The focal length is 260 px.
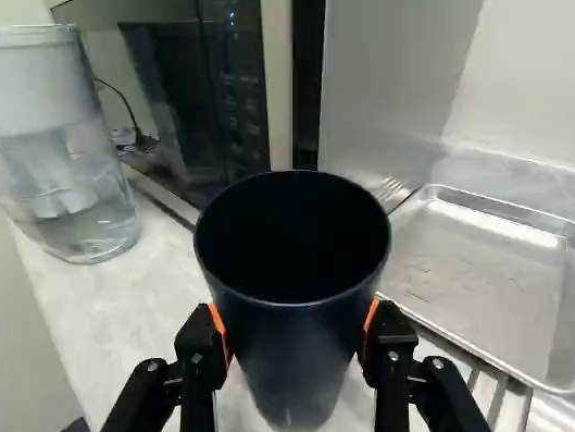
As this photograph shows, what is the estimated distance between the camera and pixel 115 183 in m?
0.344

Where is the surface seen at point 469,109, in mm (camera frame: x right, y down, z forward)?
(311, -181, 454)

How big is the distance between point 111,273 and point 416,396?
36.6cm

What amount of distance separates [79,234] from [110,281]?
2.89 inches

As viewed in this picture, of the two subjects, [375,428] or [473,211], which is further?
[473,211]

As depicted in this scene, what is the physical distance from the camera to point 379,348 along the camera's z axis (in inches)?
4.51

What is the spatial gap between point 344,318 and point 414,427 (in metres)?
0.172

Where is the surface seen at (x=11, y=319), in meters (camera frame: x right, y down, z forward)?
(-0.652, 0.243, 0.583)

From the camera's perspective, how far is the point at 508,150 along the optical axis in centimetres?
42.6

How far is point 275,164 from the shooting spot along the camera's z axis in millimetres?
199

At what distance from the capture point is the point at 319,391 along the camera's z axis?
0.122 meters

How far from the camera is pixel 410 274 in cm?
31.7

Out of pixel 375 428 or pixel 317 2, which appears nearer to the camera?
pixel 375 428

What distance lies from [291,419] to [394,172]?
0.980 ft

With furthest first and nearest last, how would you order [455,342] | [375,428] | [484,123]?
[484,123]
[455,342]
[375,428]

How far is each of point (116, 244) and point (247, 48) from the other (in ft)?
1.028

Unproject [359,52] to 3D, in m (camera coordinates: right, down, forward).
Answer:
(0.051, -0.115, 0.195)

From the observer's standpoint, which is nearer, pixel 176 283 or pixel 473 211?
pixel 176 283

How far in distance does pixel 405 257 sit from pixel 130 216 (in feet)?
1.277

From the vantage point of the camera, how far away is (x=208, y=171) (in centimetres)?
28.5

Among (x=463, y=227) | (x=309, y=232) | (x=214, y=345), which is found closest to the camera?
(x=214, y=345)

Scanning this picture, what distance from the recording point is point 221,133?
239 mm

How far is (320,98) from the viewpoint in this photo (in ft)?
0.596
